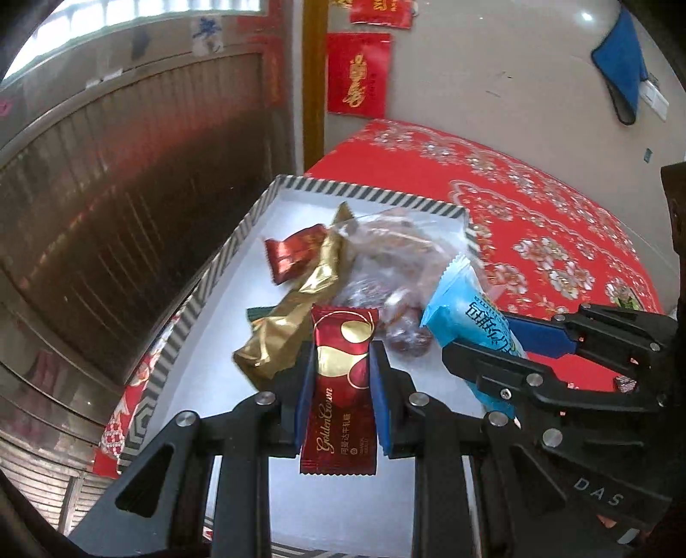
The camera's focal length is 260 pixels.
Identify the one closer to the camera: the point at (264, 426) or the point at (414, 295).
Answer:
point at (264, 426)
Identify the one closer to the camera: the point at (263, 169) or the point at (332, 482).
Answer:
point at (332, 482)
Identify the one closer to the camera: the point at (261, 170) or the point at (462, 391).
Answer:
point at (462, 391)
